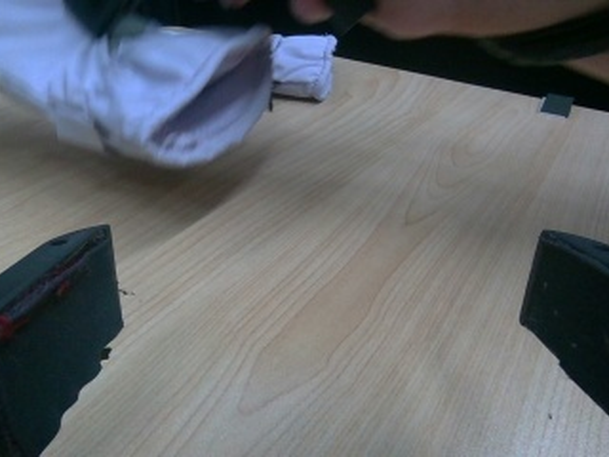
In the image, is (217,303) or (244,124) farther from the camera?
(244,124)

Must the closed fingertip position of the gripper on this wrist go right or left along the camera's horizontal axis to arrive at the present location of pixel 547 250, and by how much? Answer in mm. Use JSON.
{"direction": "right", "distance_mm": 44}

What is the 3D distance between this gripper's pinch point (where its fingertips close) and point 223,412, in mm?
63

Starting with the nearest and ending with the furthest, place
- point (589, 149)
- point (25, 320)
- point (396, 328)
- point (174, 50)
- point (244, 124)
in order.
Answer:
point (25, 320) < point (396, 328) < point (174, 50) < point (244, 124) < point (589, 149)

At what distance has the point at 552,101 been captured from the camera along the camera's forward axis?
357 millimetres

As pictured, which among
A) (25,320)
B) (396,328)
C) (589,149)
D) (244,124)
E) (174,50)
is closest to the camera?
(25,320)

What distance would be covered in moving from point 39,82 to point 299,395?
189 mm

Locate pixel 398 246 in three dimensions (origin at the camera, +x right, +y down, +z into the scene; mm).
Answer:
(46, 9, 205)

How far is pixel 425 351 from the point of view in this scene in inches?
6.15

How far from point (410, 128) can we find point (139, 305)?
23.6 cm

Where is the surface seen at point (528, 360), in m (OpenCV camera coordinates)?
(0.082, 0.049, 0.155)

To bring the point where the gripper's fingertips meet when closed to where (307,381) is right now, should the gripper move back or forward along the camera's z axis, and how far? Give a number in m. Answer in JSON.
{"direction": "forward", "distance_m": 0.029}

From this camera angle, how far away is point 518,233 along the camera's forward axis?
218 mm

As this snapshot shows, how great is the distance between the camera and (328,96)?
1.193 ft

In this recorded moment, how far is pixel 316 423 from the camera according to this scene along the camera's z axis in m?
0.132

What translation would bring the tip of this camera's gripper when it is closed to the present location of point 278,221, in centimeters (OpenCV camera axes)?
(-1.7, -1.1, 10.3)

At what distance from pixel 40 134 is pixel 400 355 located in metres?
0.292

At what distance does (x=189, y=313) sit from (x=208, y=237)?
0.050m

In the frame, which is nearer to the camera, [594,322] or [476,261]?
[594,322]

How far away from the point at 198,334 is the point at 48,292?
0.096 meters

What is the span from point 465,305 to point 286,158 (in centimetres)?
14.7

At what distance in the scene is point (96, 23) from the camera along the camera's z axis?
0.651ft

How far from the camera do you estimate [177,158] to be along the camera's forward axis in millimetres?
190

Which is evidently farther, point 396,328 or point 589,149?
point 589,149

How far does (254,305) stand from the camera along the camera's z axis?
6.70 inches

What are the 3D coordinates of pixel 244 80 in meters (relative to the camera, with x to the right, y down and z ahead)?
(-0.031, -0.076, 0.212)

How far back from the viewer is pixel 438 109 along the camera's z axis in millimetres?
348
